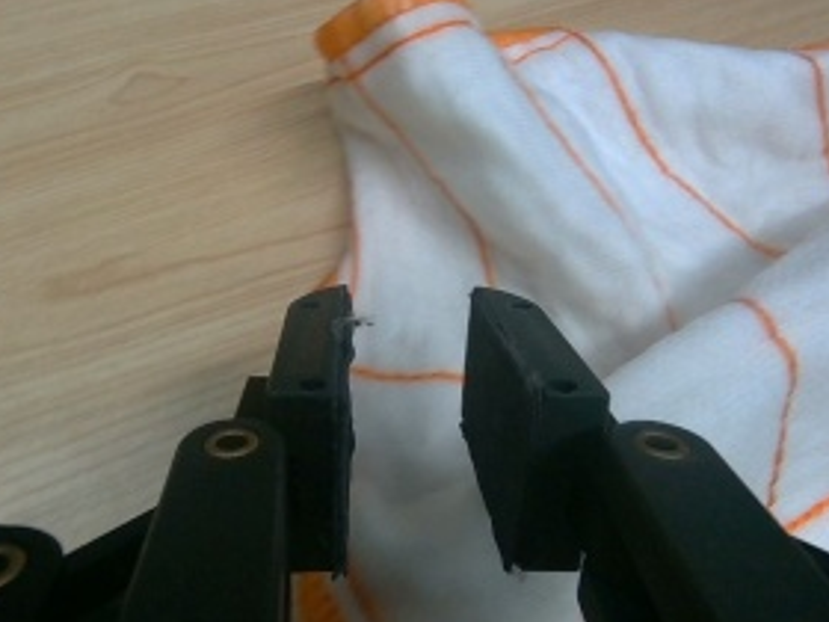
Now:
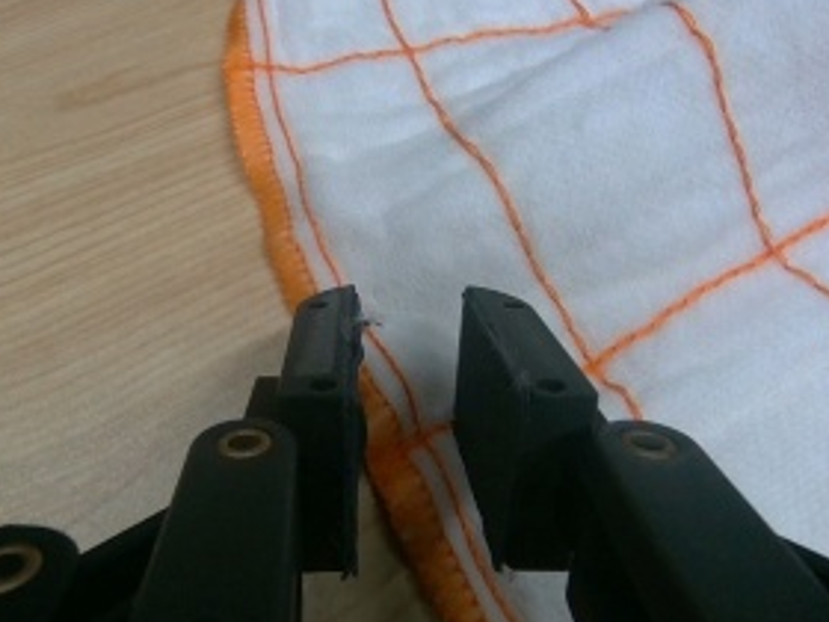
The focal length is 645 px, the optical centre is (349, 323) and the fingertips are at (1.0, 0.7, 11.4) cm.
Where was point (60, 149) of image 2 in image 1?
[44, 348]
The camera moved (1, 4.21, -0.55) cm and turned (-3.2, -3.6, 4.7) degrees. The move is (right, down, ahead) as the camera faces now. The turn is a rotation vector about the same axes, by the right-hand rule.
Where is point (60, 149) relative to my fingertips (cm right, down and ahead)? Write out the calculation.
Same point in image 1: (44, 348)
Lens distortion: small
Corrected for the turn = (44, 348) rotated by (3.2, 3.6, -4.7) degrees = (94, 334)
Disparity in y = 334 − 149 = 185 px
Pixels from centre = 334 − 323 = 11 px
Depth = (focal length × move down − pixels from centre × move ahead) / disparity = (645 × 4.21 − 11 × (-0.55)) / 185 = (2715.45 − (-6.05)) / 185 = 2721.5 / 185 = 14.7 cm
Right of the camera = (x − centre x) × depth / focal length = (60 − 349) × 14.7 / 645 = -6.6 cm
Down from the camera = (y − centre y) × depth / focal length = (149 − 323) × 14.7 / 645 = -4.0 cm
From the fingertips = (right, down, depth) − fingertips = (-6.6, -4.0, 14.7) − (1.0, 0.7, 11.4) = (-7.6, -4.7, 3.3) cm
Between the fingers? no
